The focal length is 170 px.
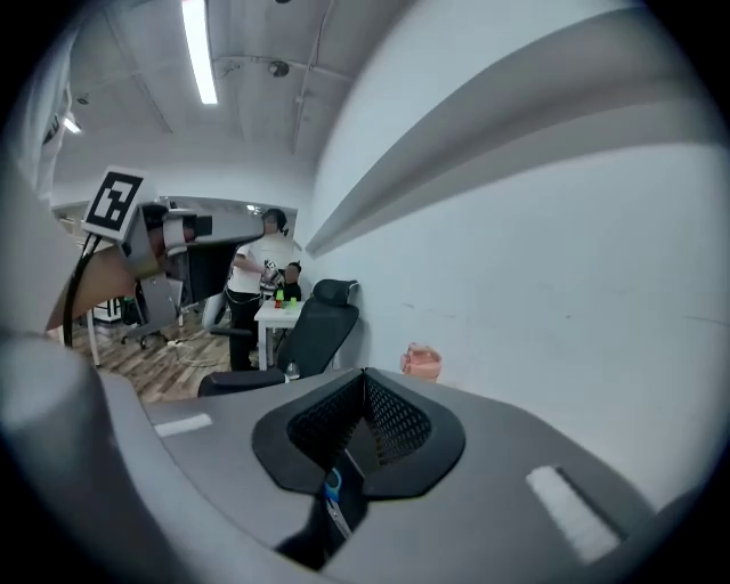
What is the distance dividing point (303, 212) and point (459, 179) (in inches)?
102.54

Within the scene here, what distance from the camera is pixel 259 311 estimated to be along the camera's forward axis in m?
1.143

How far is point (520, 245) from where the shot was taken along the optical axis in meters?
0.277

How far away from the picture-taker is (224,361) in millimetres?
1562

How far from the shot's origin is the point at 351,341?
1.026 meters

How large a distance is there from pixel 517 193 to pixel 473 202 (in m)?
0.113

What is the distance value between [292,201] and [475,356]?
9.562 ft

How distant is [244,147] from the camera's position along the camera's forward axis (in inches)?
75.64

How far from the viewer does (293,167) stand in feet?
7.649

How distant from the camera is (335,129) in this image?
53.39 inches

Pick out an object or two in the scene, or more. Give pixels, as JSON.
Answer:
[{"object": "blue scissors", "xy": [333, 491]}]

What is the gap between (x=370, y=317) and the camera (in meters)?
0.842

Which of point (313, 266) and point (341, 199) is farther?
point (313, 266)

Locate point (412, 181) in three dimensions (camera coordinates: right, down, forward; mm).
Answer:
(171, -396, 583)

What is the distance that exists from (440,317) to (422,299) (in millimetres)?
91

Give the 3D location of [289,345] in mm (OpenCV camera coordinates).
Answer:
(-458, 344, 934)

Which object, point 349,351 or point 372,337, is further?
point 349,351

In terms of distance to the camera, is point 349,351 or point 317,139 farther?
point 317,139
